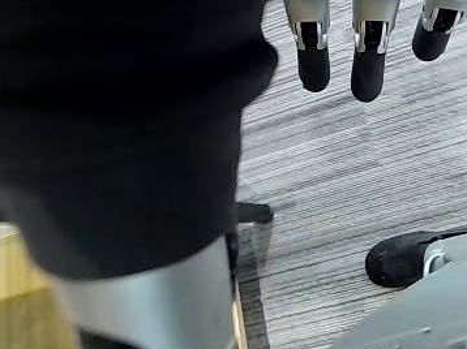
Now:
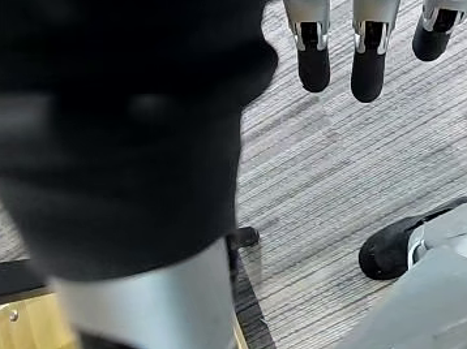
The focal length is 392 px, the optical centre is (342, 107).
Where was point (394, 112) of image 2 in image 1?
[432, 126]
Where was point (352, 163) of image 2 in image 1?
[379, 166]
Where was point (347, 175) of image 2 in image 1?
[372, 176]
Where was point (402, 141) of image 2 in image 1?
[433, 155]
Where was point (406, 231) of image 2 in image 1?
[420, 243]
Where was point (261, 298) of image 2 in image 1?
[262, 276]
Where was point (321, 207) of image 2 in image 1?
[339, 202]
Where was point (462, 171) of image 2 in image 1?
out of view
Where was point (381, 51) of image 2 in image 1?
on the gripper
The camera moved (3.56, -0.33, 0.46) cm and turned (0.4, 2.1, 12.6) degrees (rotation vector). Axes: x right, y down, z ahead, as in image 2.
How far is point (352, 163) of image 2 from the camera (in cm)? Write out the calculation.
Same point in image 1: (379, 166)
Lens distortion: small
Without the rotation = (379, 166) rotated by (-0.4, -2.1, -12.6) degrees = (377, 161)
Shift in x = 377 - 352 = 25 px
Pixels from centre = 377 - 342 = 35 px
Depth = (focal length * move right - pixels from centre * move ahead) / shift = (392 * 3.56 - 35 * 0.46) / 25 = (1395.52 - 16.1) / 25 = 1379.42 / 25 = 55.2 cm
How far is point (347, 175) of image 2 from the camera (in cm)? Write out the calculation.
Same point in image 1: (372, 176)
Lens distortion: small
Without the rotation = (372, 176) rotated by (-0.4, -2.1, -12.6) degrees = (372, 172)
Shift in x = 372 - 347 = 25 px
Pixels from centre = 372 - 342 = 30 px
Depth = (focal length * move right - pixels from centre * move ahead) / shift = (392 * 3.56 - 30 * 0.46) / 25 = (1395.52 - 13.8) / 25 = 1381.72 / 25 = 55.3 cm
